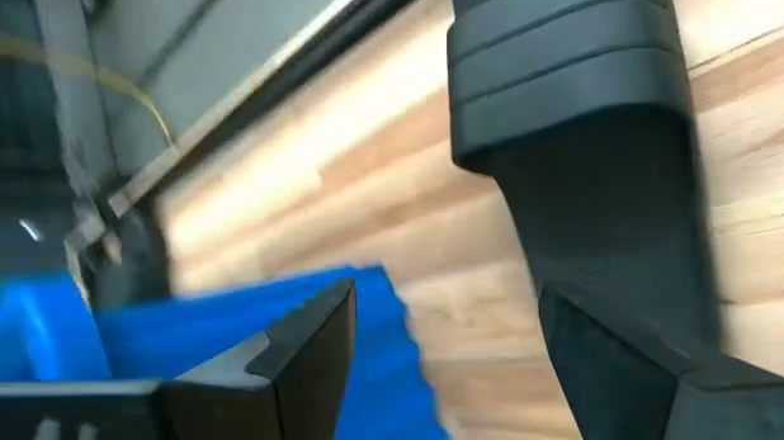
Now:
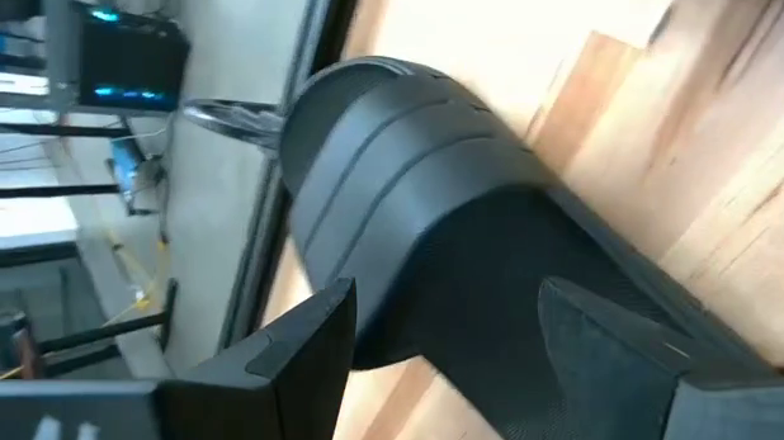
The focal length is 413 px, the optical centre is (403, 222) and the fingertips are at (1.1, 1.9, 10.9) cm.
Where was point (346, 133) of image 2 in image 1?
out of view
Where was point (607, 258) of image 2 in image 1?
[691, 190]
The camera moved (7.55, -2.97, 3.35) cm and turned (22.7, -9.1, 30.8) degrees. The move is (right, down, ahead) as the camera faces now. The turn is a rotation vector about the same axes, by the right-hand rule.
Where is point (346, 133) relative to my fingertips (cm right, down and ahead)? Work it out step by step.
Same point in image 1: out of view, so can't triangulate
Estimated depth ~ 14.2 cm
Right of the camera = (x - centre x) * depth / focal length = (346 - 403) * 14.2 / 413 = -2.0 cm
Down from the camera = (y - centre y) * depth / focal length = (133 - 222) * 14.2 / 413 = -3.1 cm
Offset = (right, down, depth) - fingertips = (-2.0, -3.1, 14.2) - (1.1, 1.9, 10.9) = (-3.1, -5.0, 3.3) cm
Between the fingers? no
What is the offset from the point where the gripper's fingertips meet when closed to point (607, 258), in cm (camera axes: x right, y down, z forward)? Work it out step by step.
Same point in image 1: (691, 190)
Lens distortion: small
Corrected for the turn = (691, 190) rotated by (-22.7, 9.1, -30.8) degrees = (767, 175)
Disparity in x = 767 - 607 = 160 px
Pixels from centre = 767 - 403 = 364 px
Depth = (focal length * move right - pixels from centre * move ahead) / disparity = (413 * 7.55 - 364 * 3.35) / 160 = (3118.15 - 1219.4) / 160 = 1898.75 / 160 = 11.9 cm
Right of the camera = (x - centre x) * depth / focal length = (607 - 403) * 11.9 / 413 = 5.9 cm
Down from the camera = (y - centre y) * depth / focal length = (258 - 222) * 11.9 / 413 = 1.0 cm
Offset = (right, down, depth) - fingertips = (5.9, 1.0, 11.9) - (1.1, 1.9, 10.9) = (4.8, -0.9, 1.0) cm
Between the fingers? maybe
